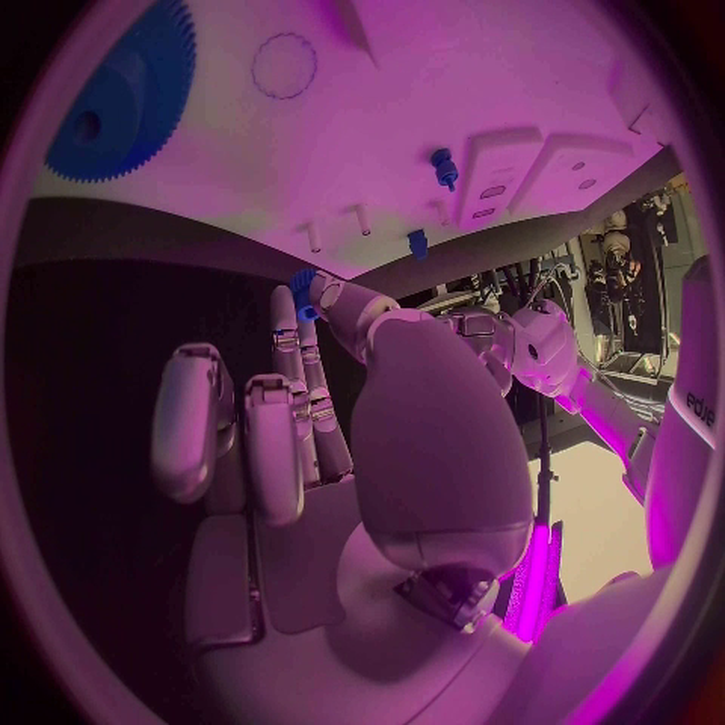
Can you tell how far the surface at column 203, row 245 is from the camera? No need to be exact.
Maybe 118 mm.
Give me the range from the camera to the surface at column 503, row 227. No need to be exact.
224 mm from the camera.
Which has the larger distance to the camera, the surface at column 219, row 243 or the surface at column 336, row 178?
The surface at column 219, row 243.
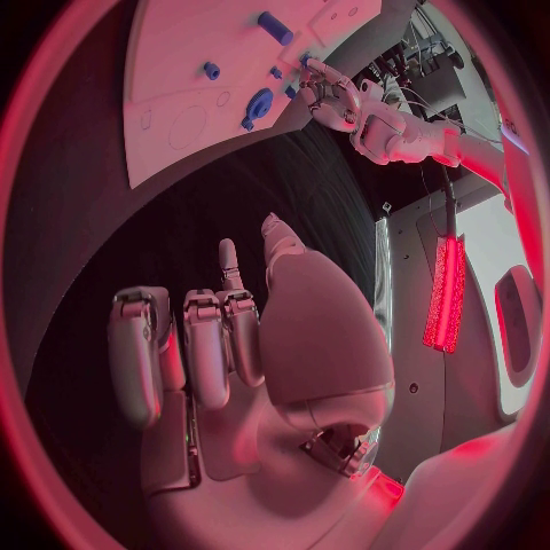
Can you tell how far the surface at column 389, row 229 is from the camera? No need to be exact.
Maybe 2115 mm.
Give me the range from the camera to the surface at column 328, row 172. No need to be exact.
1468 mm from the camera.
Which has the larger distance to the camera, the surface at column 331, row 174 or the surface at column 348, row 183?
The surface at column 348, row 183.
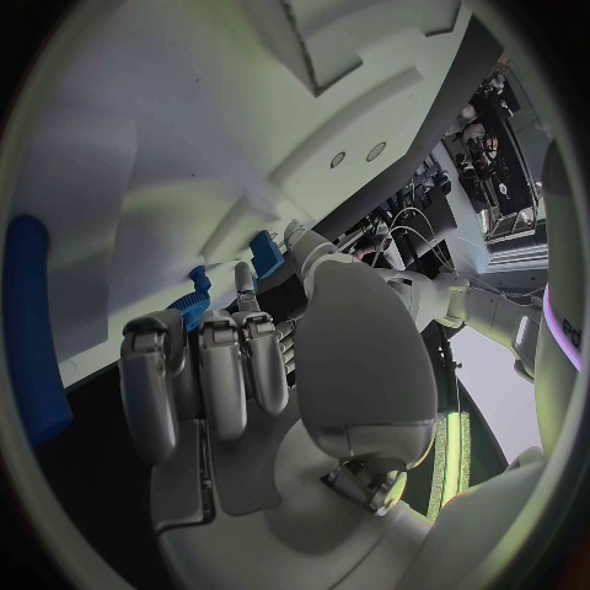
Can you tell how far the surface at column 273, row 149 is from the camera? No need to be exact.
Maybe 70 mm.
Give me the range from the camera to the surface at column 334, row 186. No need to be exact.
133 mm from the camera.
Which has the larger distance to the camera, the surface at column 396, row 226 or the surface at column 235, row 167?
The surface at column 396, row 226.
